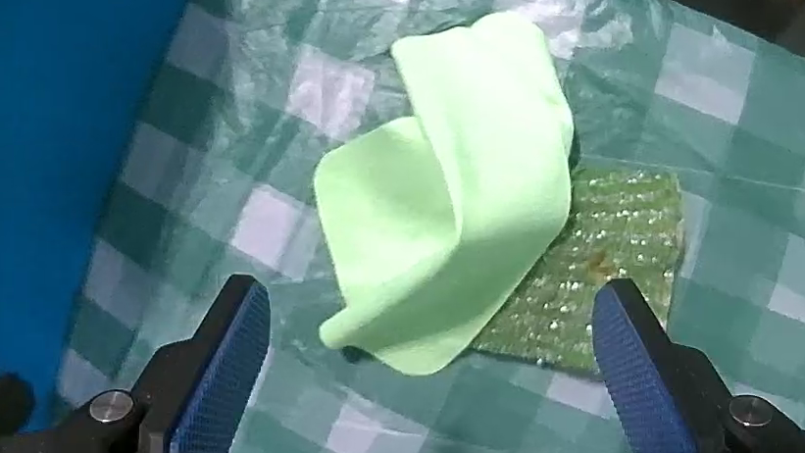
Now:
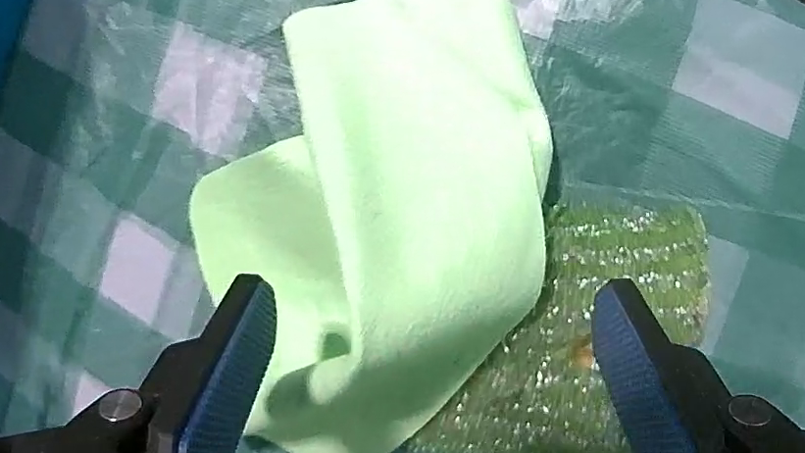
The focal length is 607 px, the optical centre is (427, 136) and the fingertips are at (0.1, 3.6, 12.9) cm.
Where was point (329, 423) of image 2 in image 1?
[412, 332]
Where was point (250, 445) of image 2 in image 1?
[347, 358]
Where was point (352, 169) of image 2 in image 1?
[450, 135]
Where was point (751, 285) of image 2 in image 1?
[715, 226]
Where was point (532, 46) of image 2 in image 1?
[559, 64]
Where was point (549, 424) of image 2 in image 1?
[576, 321]
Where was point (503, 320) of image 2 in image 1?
[541, 241]
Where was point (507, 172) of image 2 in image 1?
[545, 145]
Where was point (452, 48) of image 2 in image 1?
[508, 64]
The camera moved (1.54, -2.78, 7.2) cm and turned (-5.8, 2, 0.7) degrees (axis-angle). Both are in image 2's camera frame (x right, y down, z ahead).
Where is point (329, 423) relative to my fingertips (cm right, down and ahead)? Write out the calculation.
Same point in image 1: (412, 332)
Lens distortion: too large to triangulate
Estimated depth ≈ 14.2 cm
Right of the camera ≈ -2.5 cm
Down from the camera ≈ 7.4 cm
Offset = (right, down, depth) - fingertips = (-2.5, 7.4, 14.2) - (0.1, 3.6, 12.9) = (-2.6, 3.8, 1.3) cm
Is that point where the fingertips would close? no
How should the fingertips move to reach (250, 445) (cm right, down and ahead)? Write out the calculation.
Same point in image 1: (347, 358)
Lens distortion: too large to triangulate
Estimated depth ≈ 15.9 cm
Right of the camera ≈ -5.3 cm
Down from the camera ≈ 9.3 cm
Offset = (right, down, depth) - fingertips = (-5.3, 9.3, 15.9) - (0.1, 3.6, 12.9) = (-5.4, 5.7, 3.0) cm
Is that point where the fingertips would close? no
